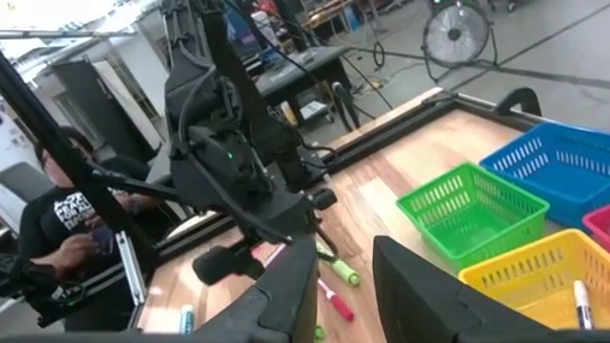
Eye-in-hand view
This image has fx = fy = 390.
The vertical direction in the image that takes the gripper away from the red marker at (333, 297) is up.
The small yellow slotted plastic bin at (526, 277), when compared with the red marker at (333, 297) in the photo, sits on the right.
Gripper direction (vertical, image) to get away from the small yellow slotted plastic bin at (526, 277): up.
